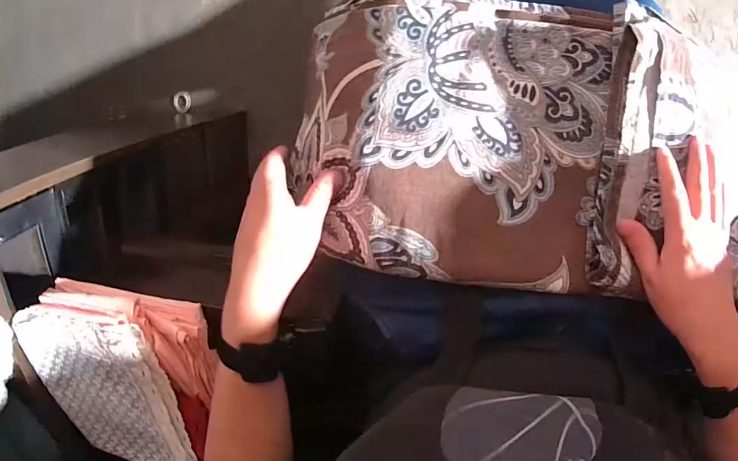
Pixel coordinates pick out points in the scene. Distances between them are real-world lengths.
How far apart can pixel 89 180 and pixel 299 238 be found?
45.5 centimetres

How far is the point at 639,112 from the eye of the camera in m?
0.291

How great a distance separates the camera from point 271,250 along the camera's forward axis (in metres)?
0.357

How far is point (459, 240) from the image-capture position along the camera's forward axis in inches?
13.76

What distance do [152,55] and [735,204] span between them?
58.20 inches

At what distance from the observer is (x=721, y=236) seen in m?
0.270

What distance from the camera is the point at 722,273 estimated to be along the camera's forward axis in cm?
25.6

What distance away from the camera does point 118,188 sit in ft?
2.186

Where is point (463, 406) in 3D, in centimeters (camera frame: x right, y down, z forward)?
(6.7, 13.5, 29.8)

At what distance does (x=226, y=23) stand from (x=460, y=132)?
102.0 cm

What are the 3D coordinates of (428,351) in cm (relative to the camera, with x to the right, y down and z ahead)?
(5.1, 11.0, 37.3)

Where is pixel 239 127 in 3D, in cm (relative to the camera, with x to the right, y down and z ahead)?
(-36.6, -27.5, 111.9)

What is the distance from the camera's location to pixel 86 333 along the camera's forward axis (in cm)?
39.2

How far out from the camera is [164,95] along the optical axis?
3.937 ft

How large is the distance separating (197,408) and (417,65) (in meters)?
0.429

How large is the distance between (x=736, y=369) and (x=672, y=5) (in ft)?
3.506

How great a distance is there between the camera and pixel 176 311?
435 millimetres
